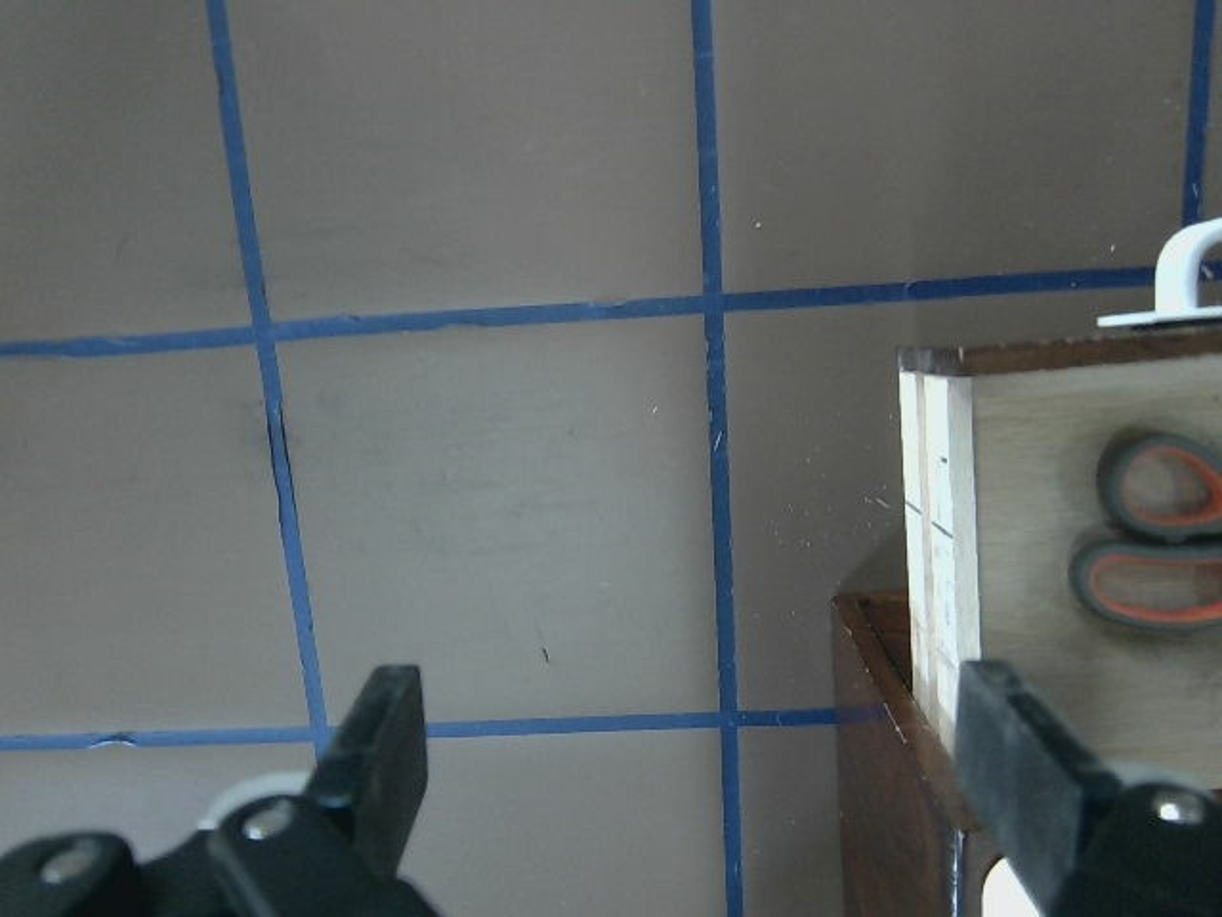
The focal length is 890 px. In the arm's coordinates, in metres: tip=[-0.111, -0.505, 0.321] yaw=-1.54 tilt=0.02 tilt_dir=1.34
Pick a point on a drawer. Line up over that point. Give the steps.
Drawer: pixel (934, 516)
Where the gripper would land: (676, 407)
Error right in the image ≈ 0.091 m
Error up in the image ≈ -0.018 m
Image right, in the arm's axes = (cos(yaw), sin(yaw)) = (cos(-1.54), sin(-1.54)) = (0.031, -1.000)
Image up, in the arm's axes = (-sin(yaw), cos(yaw)) = (1.000, 0.031)
Move = error right × image right + error up × image up = 0.091 × (0.031, -1.000) + (-0.018) × (1.000, 0.031) = (-0.015, -0.092) m
Goal = tip + move = (-0.111, -0.505) + (-0.015, -0.092) = (-0.126, -0.597) m
Length of the move = √((-0.015)² + (-0.092)²) = 0.093 m
Lined up before moving (within 0.02 m)? 0.093 ≥ 0.02, so no
